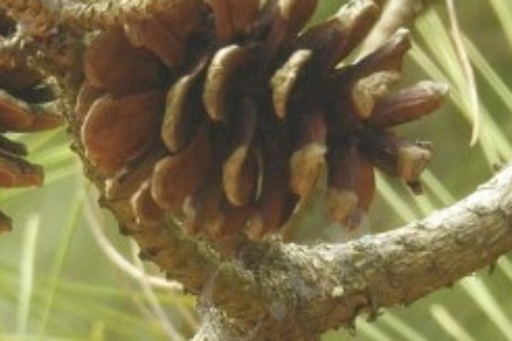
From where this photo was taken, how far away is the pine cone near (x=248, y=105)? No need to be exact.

I'd say 44 cm.

